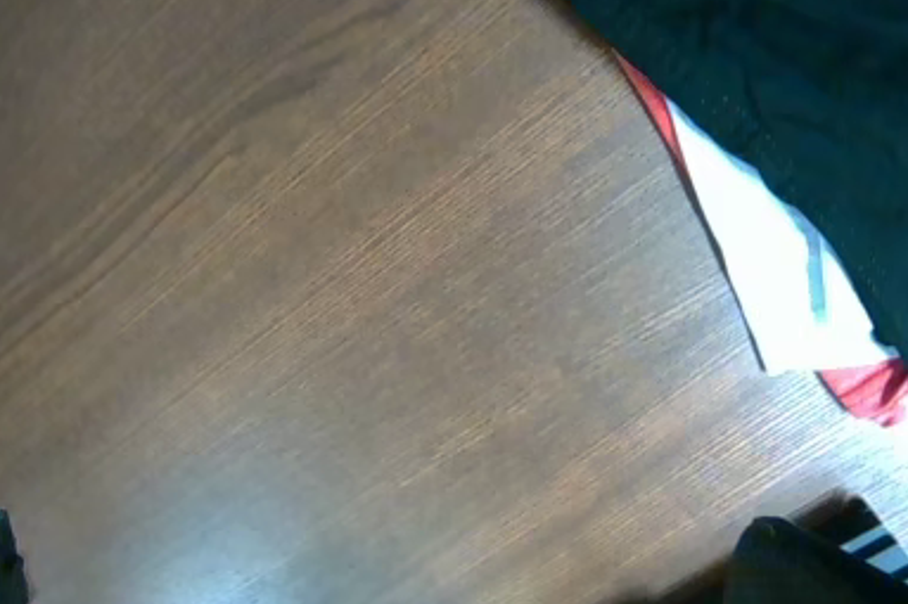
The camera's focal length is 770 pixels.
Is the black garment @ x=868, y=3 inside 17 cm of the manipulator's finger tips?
nope
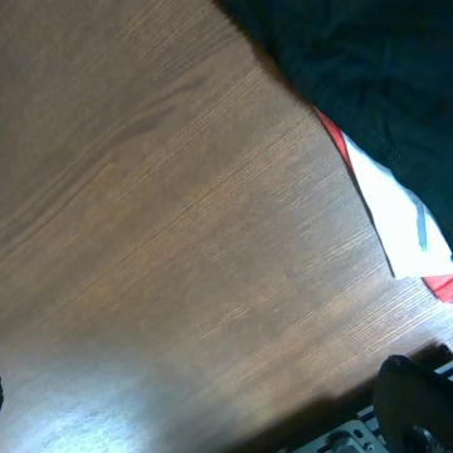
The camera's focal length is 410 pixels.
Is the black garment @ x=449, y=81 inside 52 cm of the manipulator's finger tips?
yep
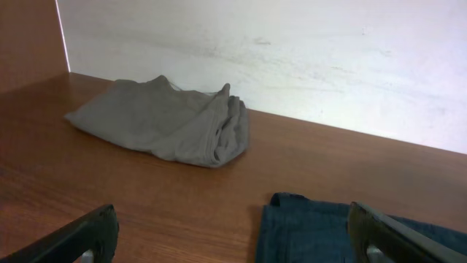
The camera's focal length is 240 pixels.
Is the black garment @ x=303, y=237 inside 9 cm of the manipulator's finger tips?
nope
